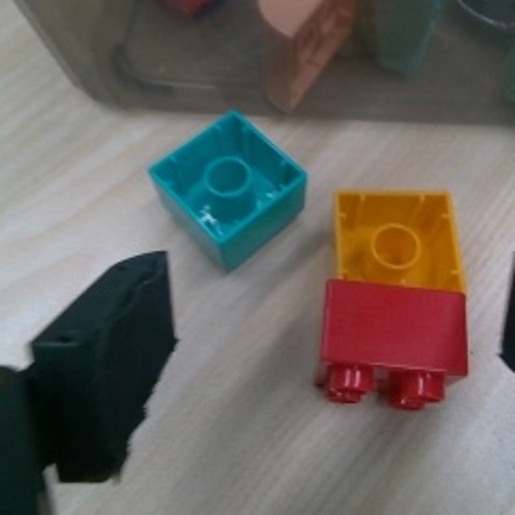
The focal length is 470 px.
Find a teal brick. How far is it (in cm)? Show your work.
Position in the image: (232, 187)
Endpoints: (192, 138), (274, 235)
Apparent span = √((274 − 192)² + (235 − 138)²) = 127 px
True span ≈ 3.6 cm
Distance from the camera = focal length × true span / apparent span = 470 × 3.6 / 127 = 13.3 cm
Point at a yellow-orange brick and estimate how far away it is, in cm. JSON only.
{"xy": [400, 239], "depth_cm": 12.5}
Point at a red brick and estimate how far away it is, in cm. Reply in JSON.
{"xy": [395, 331], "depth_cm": 10.3}
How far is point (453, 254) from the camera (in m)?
0.120
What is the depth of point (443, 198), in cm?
12.7
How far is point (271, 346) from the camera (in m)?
0.132
